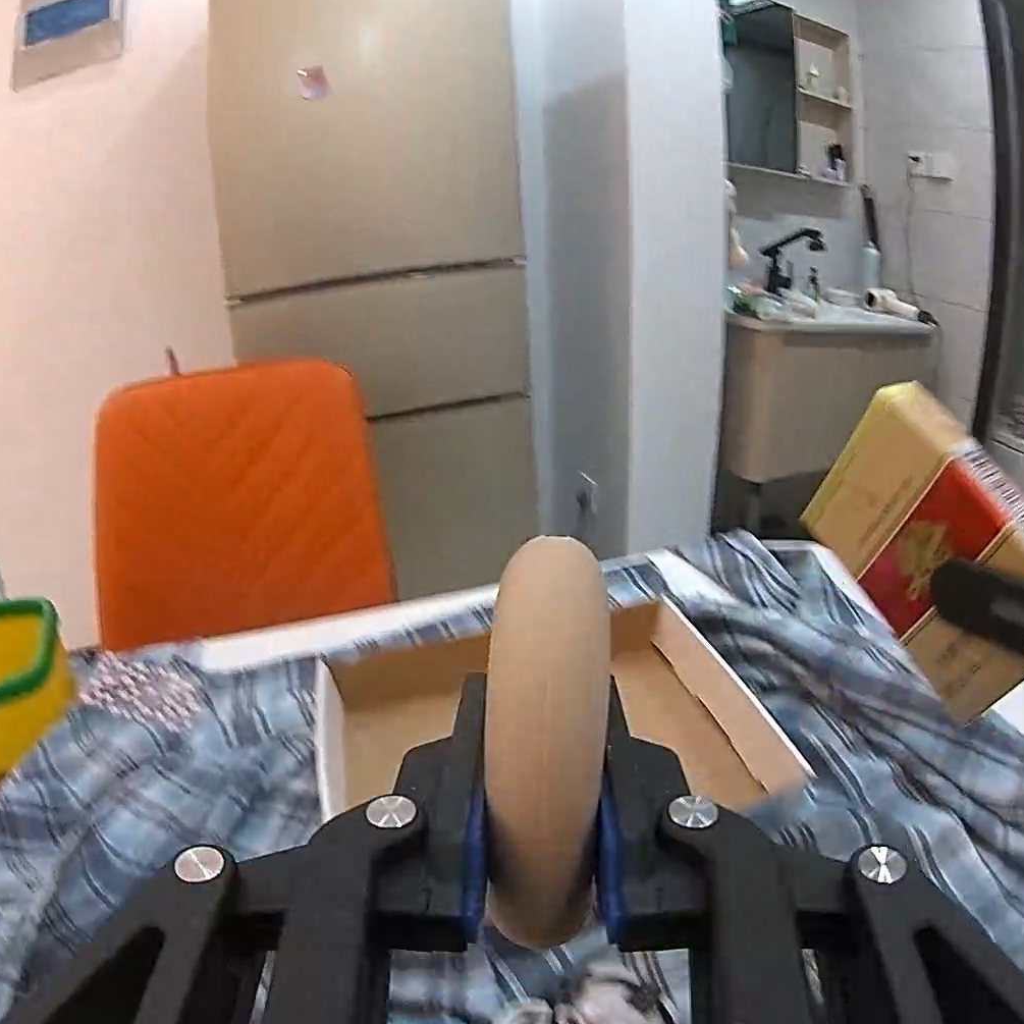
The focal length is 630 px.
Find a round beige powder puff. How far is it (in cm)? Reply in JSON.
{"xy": [546, 666], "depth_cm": 8.5}
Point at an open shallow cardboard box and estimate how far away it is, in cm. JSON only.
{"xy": [697, 717], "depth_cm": 38.0}
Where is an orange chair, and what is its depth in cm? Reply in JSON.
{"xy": [238, 514], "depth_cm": 63.4}
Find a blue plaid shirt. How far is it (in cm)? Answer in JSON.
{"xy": [55, 829], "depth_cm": 22.9}
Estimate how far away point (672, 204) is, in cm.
113.4
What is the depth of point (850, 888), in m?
0.063
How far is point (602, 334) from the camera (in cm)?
134.8
